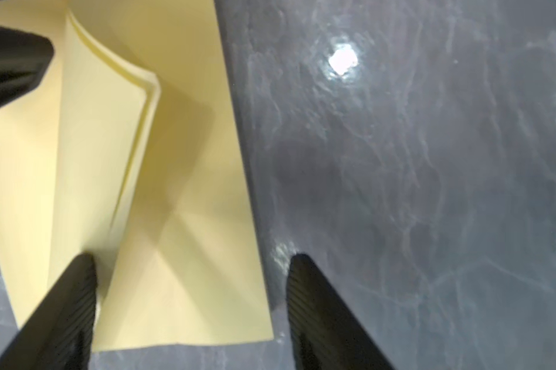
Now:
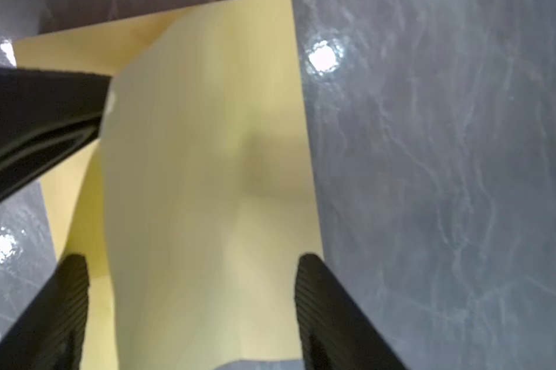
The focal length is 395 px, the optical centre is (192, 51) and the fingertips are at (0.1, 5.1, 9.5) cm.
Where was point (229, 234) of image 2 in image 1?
[157, 213]
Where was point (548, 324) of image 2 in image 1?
[512, 311]
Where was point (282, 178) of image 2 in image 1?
[209, 152]
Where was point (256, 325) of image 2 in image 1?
[194, 310]
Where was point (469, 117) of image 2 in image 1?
[410, 84]
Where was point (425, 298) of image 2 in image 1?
[374, 282]
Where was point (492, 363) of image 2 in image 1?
[452, 354]
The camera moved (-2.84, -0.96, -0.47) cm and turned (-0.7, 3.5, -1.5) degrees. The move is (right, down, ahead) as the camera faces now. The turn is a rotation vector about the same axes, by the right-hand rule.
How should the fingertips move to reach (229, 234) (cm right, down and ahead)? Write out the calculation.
In image 1: (157, 213)
Lens distortion: small
Corrected for the turn = (157, 213) rotated by (0.7, -3.5, 1.5) degrees = (129, 207)
Parallax in x = 129 - 229 = -100 px
Pixels from centre = 129 - 192 = -63 px
Depth = (focal length * move right - pixels from centre * move ahead) / parallax = (395 * (-2.84) - (-63) * (-0.47)) / (-100) = (-1121.8 - 29.61) / (-100) = -1151.41 / (-100) = 11.5 cm
Right of the camera: about 1.1 cm
Down from the camera: about 5.0 cm
Offset = (right, down, depth) - fingertips = (1.1, 5.0, 11.5) - (0.1, 5.1, 9.5) = (1.0, -0.1, 2.0) cm
Between the fingers? no
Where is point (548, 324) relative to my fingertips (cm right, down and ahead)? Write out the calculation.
In image 1: (512, 311)
Lens distortion: small
Corrected for the turn = (512, 311) rotated by (0.7, -3.5, 1.5) degrees = (465, 300)
Parallax in x = 465 - 548 = -83 px
Pixels from centre = 465 - 192 = 273 px
Depth = (focal length * move right - pixels from centre * move ahead) / parallax = (395 * (-2.84) - 273 * (-0.47)) / (-83) = (-1121.8 - (-128.31)) / (-83) = -993.49 / (-83) = 12.0 cm
Right of the camera: about 10.9 cm
Down from the camera: about 7.8 cm
Offset = (right, down, depth) - fingertips = (10.9, 7.8, 12.0) - (0.1, 5.1, 9.5) = (10.8, 2.7, 2.5) cm
Between the fingers? no
